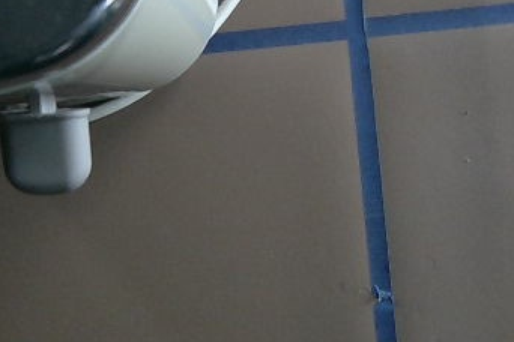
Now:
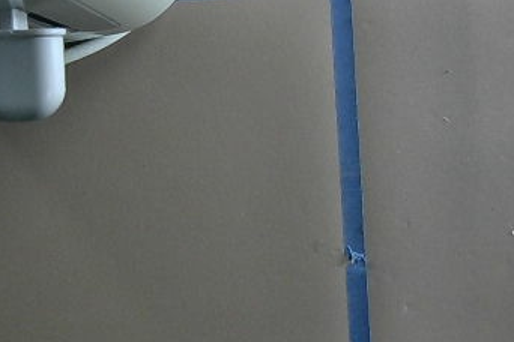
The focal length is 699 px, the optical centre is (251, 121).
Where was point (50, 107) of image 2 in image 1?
[78, 180]
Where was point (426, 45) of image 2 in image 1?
[444, 88]
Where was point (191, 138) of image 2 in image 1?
[220, 185]
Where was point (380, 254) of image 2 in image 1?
[407, 292]
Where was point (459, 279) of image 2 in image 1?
[486, 316]
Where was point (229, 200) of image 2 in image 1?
[258, 243]
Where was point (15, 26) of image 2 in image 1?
[44, 110]
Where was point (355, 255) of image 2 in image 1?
[382, 294]
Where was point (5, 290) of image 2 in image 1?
[49, 333]
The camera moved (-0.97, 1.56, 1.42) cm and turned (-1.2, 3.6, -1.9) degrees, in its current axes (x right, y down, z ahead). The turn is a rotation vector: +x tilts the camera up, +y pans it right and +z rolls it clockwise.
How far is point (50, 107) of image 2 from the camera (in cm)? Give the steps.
In image 1: (78, 180)
Lens distortion: small
With the camera's turn undone = (78, 180) rotated by (1.2, -3.6, 1.9) degrees = (29, 160)
Disparity in y = 160 - 107 = 53 px
Pixels from centre = 160 - 121 = 39 px
Depth = (focal length × move down - pixels from centre × move ahead) / disparity = (699 × 1.56 - 39 × 1.42) / 53 = (1090.44 - 55.38) / 53 = 1035.06 / 53 = 19.5 cm
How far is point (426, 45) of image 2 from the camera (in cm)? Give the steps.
In image 1: (444, 88)
Lens distortion: small
With the camera's turn undone = (444, 88) rotated by (1.2, -3.6, 1.9) degrees = (399, 80)
Disparity in y = 80 - 45 = 35 px
Pixels from centre = 80 - 121 = -41 px
Depth = (focal length × move down - pixels from centre × move ahead) / disparity = (699 × 1.56 - (-41) × 1.42) / 35 = (1090.44 - (-58.22)) / 35 = 1148.66 / 35 = 32.8 cm
